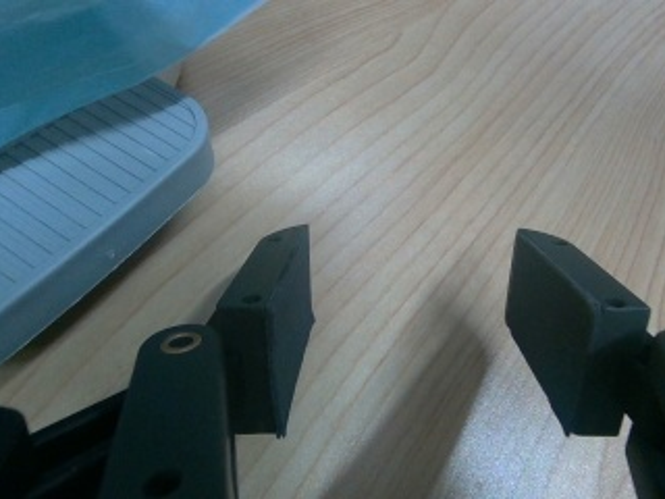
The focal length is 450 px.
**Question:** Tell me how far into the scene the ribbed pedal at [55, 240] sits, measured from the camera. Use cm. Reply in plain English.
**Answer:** From where the picture was taken, the ribbed pedal at [55, 240] is about 8 cm away.

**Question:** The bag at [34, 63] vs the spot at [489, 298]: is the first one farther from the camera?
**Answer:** no

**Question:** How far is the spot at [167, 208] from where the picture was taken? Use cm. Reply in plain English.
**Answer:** The distance from the camera to the spot at [167, 208] is 9 cm.

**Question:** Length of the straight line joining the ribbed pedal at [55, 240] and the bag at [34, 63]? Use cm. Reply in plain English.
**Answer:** Between the ribbed pedal at [55, 240] and the bag at [34, 63], the distance is 3 cm.

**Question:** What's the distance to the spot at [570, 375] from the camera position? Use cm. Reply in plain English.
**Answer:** The range from the camera to the spot at [570, 375] is 7 cm.

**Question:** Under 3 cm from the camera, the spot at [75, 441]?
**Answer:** no

